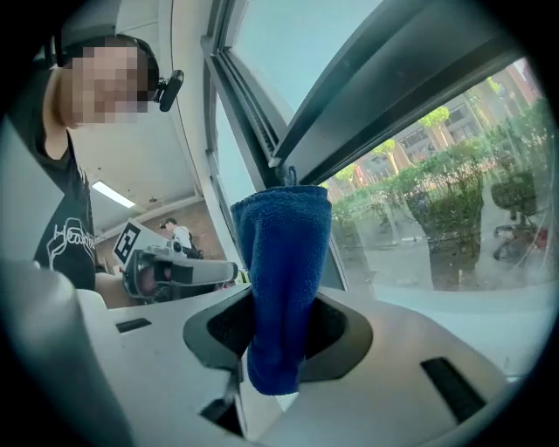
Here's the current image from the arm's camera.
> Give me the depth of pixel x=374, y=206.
246 millimeters from the camera.
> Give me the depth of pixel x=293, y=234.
72 millimeters from the camera.
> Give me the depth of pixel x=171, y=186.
2672 millimeters from the camera.
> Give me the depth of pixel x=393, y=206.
211 millimeters from the camera.
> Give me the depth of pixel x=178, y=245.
180 millimeters from the camera.
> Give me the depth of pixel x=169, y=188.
2688 millimeters from the camera.
